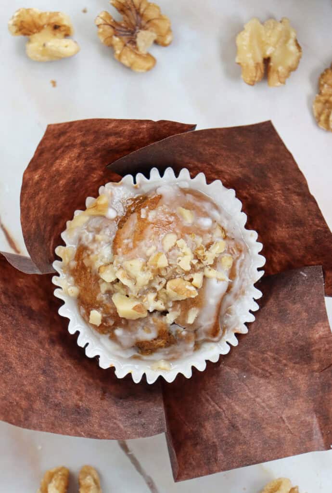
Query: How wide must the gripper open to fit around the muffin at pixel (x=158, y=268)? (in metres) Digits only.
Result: 0.066
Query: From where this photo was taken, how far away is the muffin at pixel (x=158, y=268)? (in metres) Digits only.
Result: 0.276
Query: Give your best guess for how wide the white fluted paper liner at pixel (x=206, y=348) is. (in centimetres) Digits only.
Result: 6.8
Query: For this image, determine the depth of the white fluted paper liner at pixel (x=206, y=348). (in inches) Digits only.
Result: 11.4
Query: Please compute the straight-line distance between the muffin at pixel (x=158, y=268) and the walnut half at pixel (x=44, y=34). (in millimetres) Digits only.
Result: 101
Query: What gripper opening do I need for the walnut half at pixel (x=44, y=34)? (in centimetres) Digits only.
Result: 1.9
